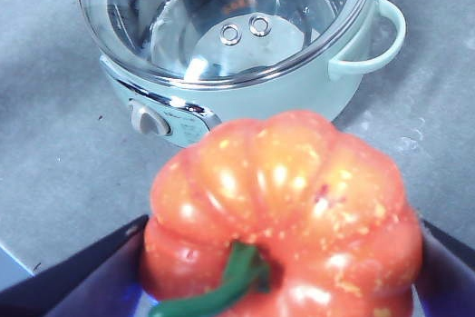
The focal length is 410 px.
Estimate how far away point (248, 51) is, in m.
0.452
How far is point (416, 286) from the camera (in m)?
0.111
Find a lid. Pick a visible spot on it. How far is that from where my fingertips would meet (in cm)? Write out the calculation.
Where the fingertips would meet: pixel (279, 225), depth ≈ 13.4 cm
Lid: pixel (243, 18), depth ≈ 47.2 cm
Forward = object depth − fingertip depth = 47.2 − 13.4 = 33.8 cm
Right of the fingertips ≈ -4.2 cm
Down from the fingertips ≈ -17.4 cm
Straight-line distance = √(forward² + right² + down²) = √(33.8² + (-4.2)² + (-17.4)²) = 38.2 cm
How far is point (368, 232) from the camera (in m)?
0.093
